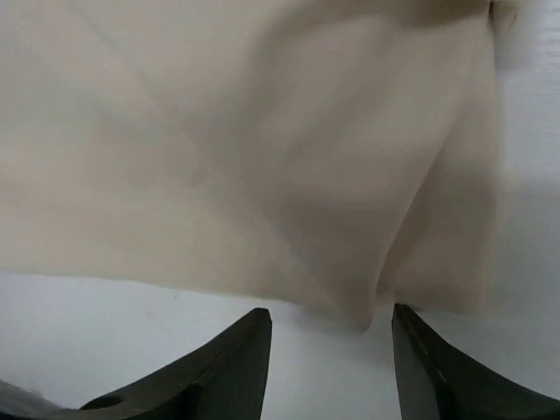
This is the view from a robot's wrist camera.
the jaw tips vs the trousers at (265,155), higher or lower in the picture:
lower
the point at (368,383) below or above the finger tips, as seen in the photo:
below
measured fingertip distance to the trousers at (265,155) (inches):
2.5
